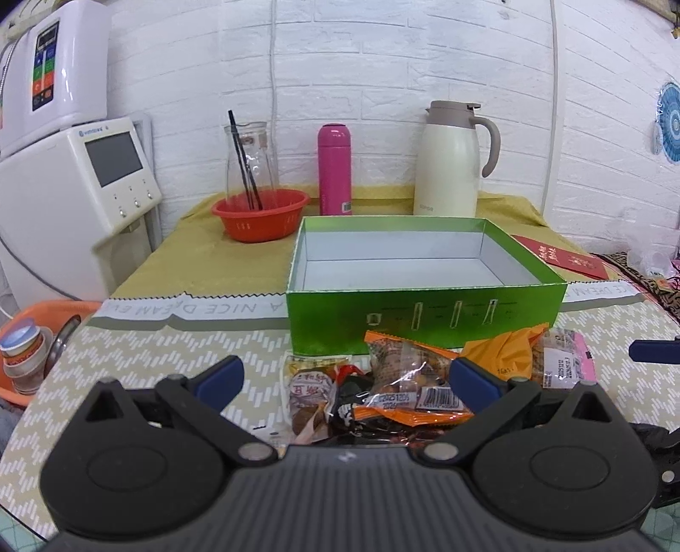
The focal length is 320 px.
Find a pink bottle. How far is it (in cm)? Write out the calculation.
Pixel: (334, 169)
Edge pixels: (318, 169), (351, 169)
Apparent size = 351 - 318 = 33 px
Physical size ≈ 6.2 cm
Depth = focal length * physical size / apparent size = 320 * 6.2 / 33 = 60.1 cm
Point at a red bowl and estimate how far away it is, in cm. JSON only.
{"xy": [260, 214], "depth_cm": 48.3}
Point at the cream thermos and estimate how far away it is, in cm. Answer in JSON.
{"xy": [452, 159], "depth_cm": 53.5}
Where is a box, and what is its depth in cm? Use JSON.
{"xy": [425, 309], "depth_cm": 26.7}
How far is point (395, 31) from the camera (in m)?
0.501
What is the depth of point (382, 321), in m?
0.271
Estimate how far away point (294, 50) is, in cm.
51.1
